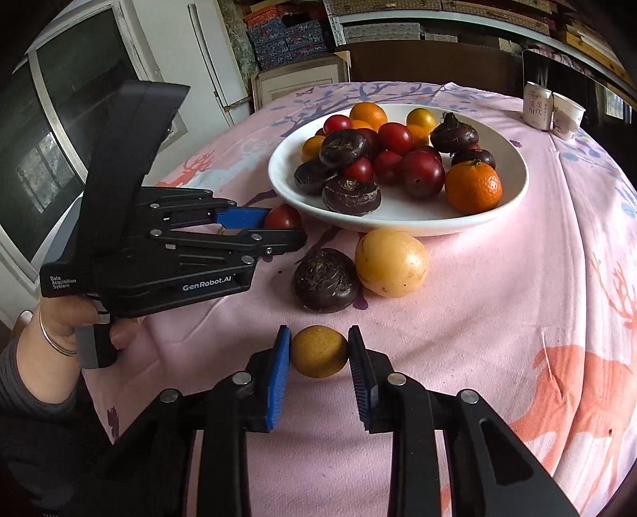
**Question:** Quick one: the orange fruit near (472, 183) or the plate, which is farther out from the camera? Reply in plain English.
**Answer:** Of the plate and the orange fruit near (472, 183), the more distant from the viewpoint is the plate.

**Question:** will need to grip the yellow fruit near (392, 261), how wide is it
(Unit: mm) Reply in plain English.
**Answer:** The true width of the yellow fruit near (392, 261) is 42 mm.

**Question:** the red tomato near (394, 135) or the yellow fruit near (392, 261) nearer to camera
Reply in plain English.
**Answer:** Comparing how far the red tomato near (394, 135) and the yellow fruit near (392, 261) are from the camera, the nearer is the yellow fruit.

